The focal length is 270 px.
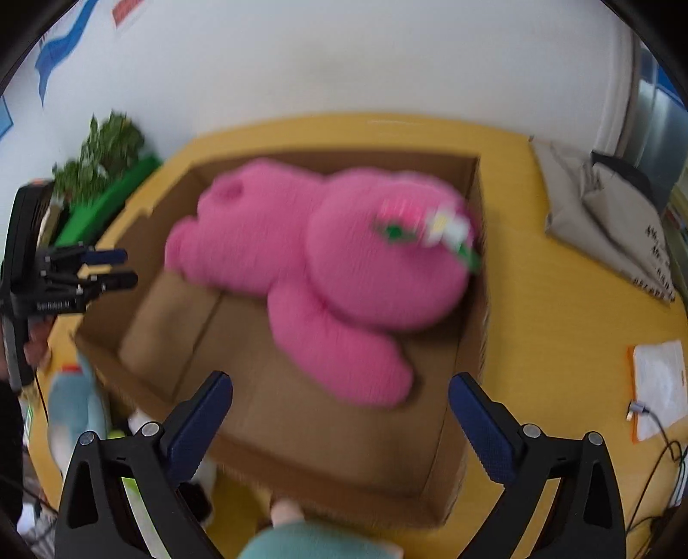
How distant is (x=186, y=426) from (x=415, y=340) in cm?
19.0

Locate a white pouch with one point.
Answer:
(658, 387)

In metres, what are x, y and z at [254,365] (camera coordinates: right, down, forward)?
(-0.079, 0.063, 0.228)

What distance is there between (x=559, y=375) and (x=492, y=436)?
19.2 centimetres

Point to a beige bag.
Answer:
(602,223)

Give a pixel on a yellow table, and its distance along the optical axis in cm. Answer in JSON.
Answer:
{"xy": [537, 344], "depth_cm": 19.6}

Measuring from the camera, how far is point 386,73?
0.437m

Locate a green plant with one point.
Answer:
(103, 150)

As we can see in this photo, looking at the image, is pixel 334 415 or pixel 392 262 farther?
pixel 334 415

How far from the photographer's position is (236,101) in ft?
1.927

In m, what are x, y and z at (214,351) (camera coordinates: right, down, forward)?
(-0.127, 0.056, 0.242)

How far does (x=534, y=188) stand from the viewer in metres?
0.310

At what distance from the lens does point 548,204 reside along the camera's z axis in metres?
0.288

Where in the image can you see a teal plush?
(310, 541)

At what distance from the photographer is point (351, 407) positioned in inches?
7.68

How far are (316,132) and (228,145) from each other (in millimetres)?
267

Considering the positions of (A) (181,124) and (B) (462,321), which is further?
(A) (181,124)

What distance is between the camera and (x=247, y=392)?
21.4 centimetres

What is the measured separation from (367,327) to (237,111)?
802 millimetres

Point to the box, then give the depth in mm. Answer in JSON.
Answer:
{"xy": [473, 344], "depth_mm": 160}

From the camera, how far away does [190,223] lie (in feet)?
0.880

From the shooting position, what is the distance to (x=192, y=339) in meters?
0.253
